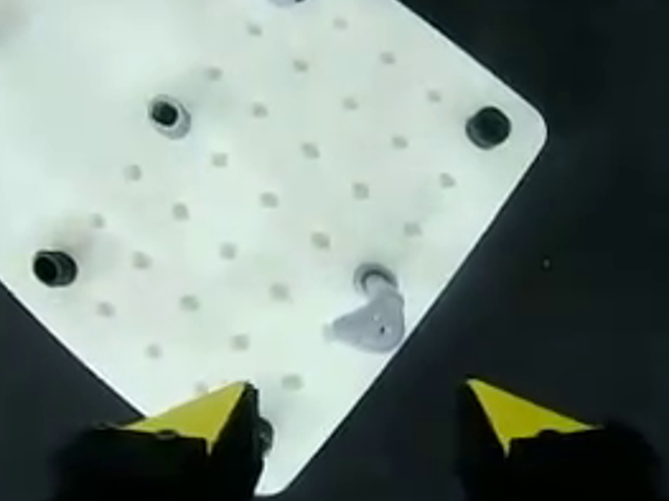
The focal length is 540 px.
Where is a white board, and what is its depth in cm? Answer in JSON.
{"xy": [286, 125], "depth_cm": 16.5}
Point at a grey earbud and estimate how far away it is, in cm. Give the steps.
Position in the image: (367, 311)
Endpoints: (356, 348), (395, 283)
Span in the image = √((395 - 356)² + (348 - 283)²) = 76 px
Physical span ≈ 2.0 cm
Depth = focal length · physical span / span in the image = 540 · 2.0 / 76 = 14.2 cm
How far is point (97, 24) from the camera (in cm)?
15.9
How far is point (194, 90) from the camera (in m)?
0.162
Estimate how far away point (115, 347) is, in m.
0.150
